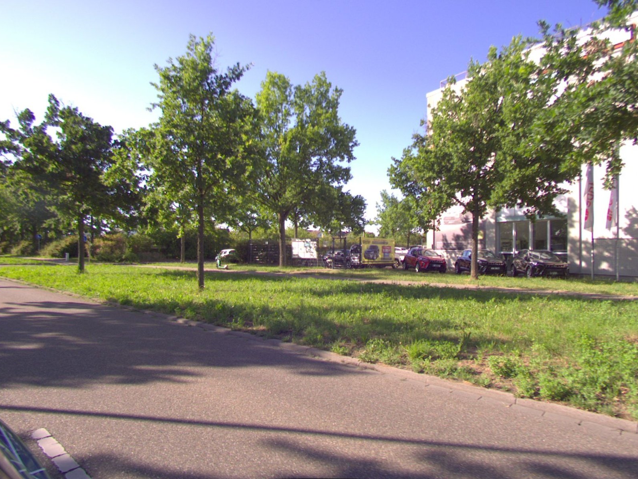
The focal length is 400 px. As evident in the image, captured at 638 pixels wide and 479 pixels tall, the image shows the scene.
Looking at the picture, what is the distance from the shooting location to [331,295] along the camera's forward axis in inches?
488

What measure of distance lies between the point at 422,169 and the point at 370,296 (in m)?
6.93

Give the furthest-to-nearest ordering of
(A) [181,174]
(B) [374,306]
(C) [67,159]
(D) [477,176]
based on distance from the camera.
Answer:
(C) [67,159], (D) [477,176], (A) [181,174], (B) [374,306]

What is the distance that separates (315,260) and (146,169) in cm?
1602

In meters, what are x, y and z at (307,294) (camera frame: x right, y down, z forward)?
(-0.37, 1.76, 13.13)

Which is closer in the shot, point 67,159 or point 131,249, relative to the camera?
point 67,159

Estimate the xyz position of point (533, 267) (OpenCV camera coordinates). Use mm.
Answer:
(10952, 1389, 20292)

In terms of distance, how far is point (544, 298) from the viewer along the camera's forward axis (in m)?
11.4

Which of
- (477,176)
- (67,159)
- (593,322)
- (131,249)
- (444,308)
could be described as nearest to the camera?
(593,322)

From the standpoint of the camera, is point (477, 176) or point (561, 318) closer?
point (561, 318)

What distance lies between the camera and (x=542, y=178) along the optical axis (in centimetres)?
1544

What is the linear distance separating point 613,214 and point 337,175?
14.7 m

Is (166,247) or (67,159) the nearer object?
(67,159)

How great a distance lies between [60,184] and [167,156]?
421 inches

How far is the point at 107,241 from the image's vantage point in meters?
47.7

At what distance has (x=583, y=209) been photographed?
21823 millimetres

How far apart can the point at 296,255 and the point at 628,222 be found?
19659 millimetres

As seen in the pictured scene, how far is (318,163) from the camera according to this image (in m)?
26.4

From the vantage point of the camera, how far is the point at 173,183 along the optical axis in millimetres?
13044

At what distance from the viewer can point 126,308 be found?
1071cm

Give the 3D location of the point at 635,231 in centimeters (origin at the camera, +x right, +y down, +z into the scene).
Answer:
(1593, -38, 1994)

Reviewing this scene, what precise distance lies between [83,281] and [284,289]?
10120mm

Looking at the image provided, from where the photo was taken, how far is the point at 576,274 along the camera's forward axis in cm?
2196
